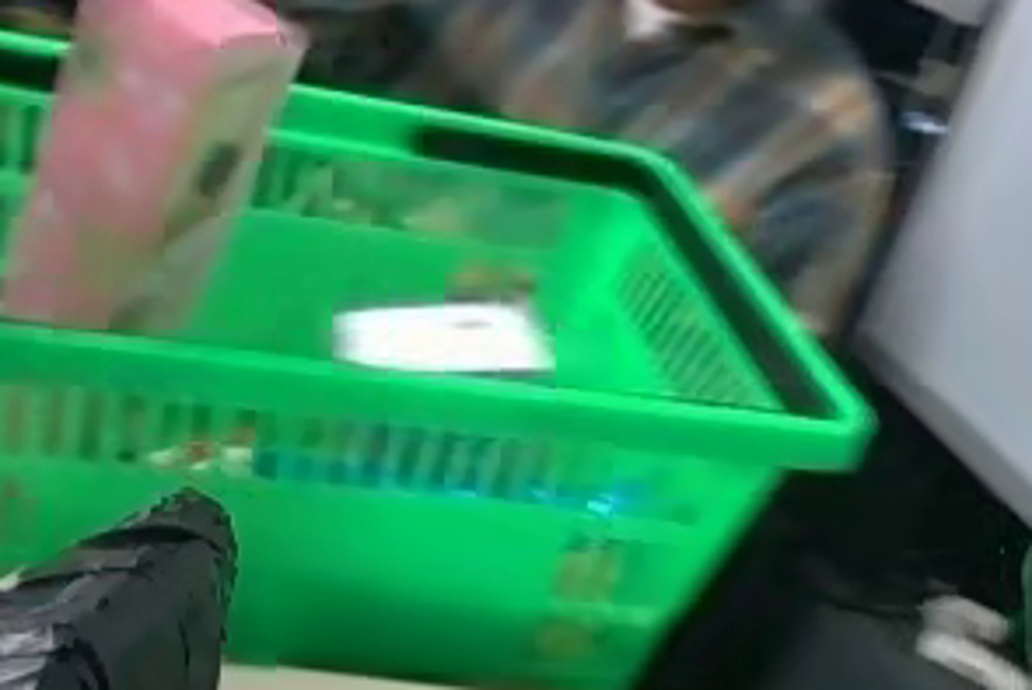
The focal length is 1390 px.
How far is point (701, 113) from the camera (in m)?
1.029
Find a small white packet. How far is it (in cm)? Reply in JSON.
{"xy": [435, 337], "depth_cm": 67.0}
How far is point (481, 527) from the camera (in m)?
0.555
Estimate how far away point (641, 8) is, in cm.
101.9
